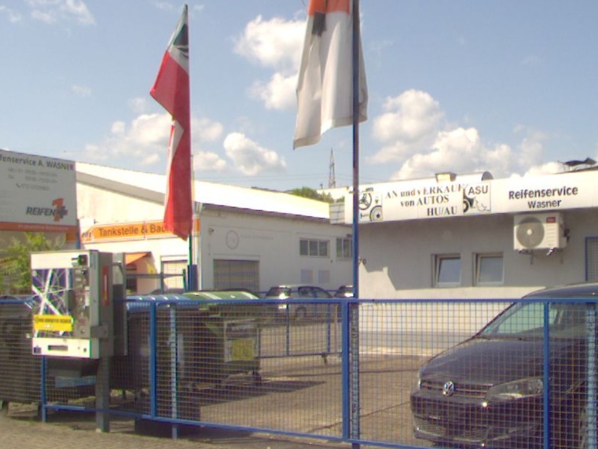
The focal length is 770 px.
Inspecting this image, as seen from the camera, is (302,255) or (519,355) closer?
(519,355)

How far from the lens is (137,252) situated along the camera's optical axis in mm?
32659

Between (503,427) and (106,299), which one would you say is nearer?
(503,427)

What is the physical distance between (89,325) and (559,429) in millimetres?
4568

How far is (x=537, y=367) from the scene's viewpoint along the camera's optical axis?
18.4 feet

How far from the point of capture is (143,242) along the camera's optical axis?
32751 mm

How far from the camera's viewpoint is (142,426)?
790 centimetres

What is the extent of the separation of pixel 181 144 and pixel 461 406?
8.95 meters

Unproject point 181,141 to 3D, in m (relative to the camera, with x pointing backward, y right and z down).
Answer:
(-13.50, -1.94, -1.32)

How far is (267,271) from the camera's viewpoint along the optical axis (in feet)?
111

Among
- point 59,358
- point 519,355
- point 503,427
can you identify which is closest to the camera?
point 519,355

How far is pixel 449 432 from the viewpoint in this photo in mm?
6237

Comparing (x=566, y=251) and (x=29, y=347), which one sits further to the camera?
(x=566, y=251)

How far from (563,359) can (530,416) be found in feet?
1.90

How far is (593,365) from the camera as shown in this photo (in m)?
4.99

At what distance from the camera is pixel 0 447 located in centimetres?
718

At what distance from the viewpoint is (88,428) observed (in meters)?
8.64

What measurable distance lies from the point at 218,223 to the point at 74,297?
2367cm

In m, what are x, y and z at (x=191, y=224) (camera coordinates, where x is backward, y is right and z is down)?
(-13.40, -1.78, 0.02)

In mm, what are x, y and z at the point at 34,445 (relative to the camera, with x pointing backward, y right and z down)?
(-7227, -2408, 1956)

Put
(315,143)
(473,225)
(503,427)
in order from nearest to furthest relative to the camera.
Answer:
(503,427)
(315,143)
(473,225)

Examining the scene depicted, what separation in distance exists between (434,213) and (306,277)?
68.2 feet

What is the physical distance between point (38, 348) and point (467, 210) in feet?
29.8
